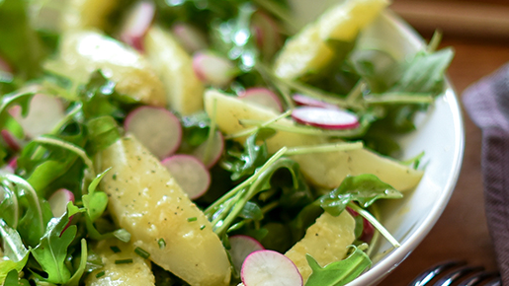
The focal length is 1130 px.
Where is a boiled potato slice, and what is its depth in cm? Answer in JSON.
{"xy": [313, 162], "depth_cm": 43.1}
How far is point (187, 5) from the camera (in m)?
0.513
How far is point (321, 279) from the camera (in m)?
0.389
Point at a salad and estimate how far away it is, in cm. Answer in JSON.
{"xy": [113, 151], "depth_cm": 42.1}
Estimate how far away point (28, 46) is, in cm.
50.3
